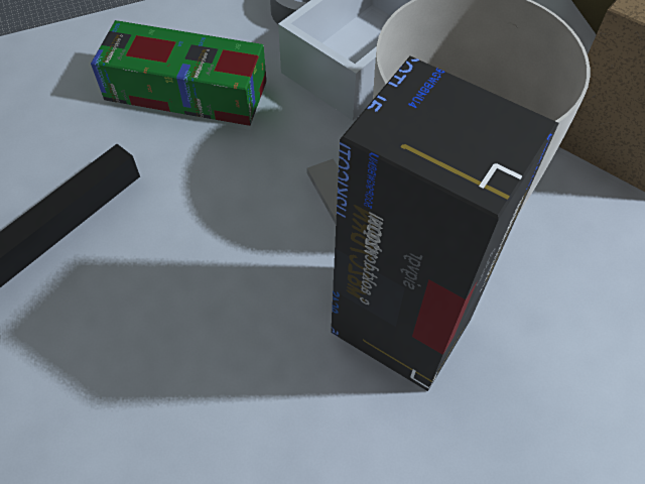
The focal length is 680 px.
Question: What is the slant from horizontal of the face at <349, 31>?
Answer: around 1 deg

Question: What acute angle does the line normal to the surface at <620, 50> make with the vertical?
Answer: around 90 deg

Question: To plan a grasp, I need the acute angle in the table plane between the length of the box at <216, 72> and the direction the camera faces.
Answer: around 78 deg

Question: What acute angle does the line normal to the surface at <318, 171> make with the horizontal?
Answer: around 90 deg

